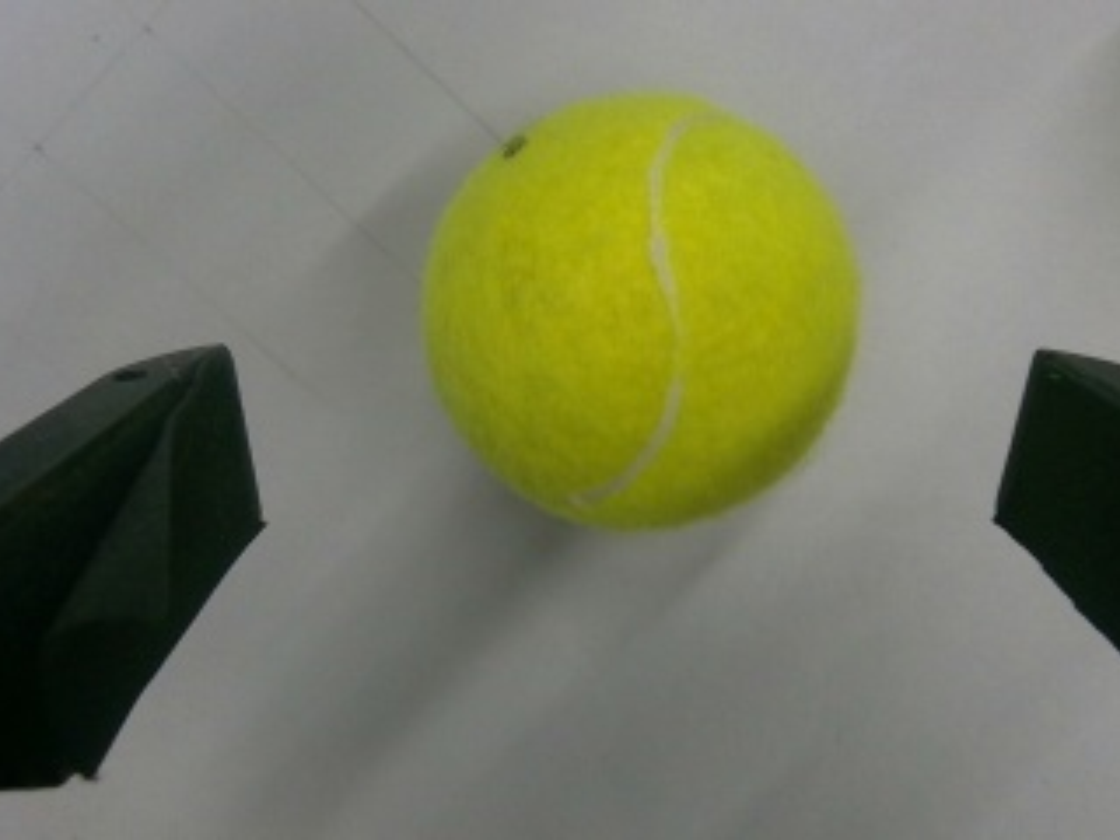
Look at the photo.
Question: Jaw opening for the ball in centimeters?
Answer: 6.1 cm

